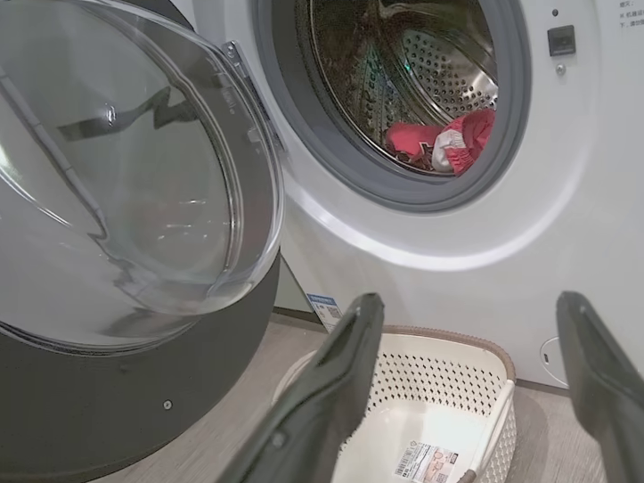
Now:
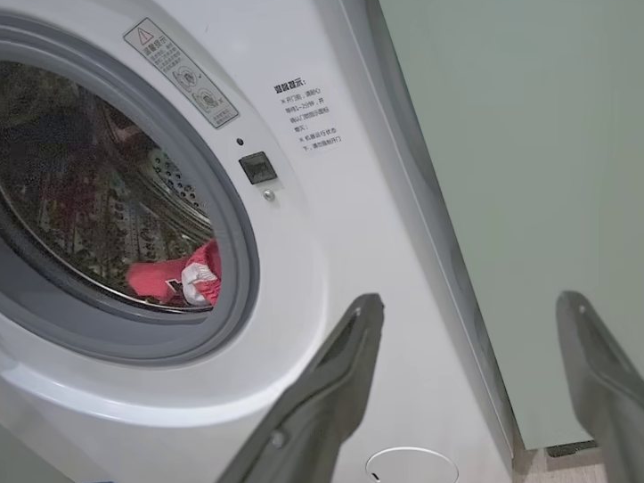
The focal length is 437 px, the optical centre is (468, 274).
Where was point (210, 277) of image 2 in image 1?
[461, 145]
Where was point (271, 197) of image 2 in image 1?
[562, 72]
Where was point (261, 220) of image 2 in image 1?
[542, 94]
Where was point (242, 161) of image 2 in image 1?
[550, 33]
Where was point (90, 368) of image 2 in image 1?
[349, 200]
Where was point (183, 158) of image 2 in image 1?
[499, 22]
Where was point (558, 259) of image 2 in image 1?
out of view
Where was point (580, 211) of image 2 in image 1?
out of view
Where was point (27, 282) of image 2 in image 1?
[319, 118]
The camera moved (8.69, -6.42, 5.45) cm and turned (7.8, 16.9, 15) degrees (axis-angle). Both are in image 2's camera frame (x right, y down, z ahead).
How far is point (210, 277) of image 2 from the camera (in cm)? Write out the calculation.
Same point in image 1: (461, 145)
Lens distortion: small
Without the rotation = (461, 145) rotated by (-7.8, -16.9, -15) degrees = (304, 225)
Parallax in x = 304 - 210 = 94 px
Pixels from centre = 304 - 468 = -164 px
Depth = (focal length * move right - pixels from centre * move ahead) / parallax = (437 * 8.69 - (-164) * 5.45) / 94 = (3797.53 - (-893.8)) / 94 = 4691.33 / 94 = 49.9 cm
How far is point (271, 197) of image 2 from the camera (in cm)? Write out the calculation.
Same point in image 1: (562, 72)
Lens distortion: small
Without the rotation = (562, 72) rotated by (-7.8, -16.9, -15) degrees = (387, 141)
Parallax in x = 387 - 271 = 116 px
Pixels from centre = 387 - 468 = -81 px
Depth = (focal length * move right - pixels from centre * move ahead) / parallax = (437 * 8.69 - (-81) * 5.45) / 116 = (3797.53 - (-441.45)) / 116 = 4238.98 / 116 = 36.5 cm
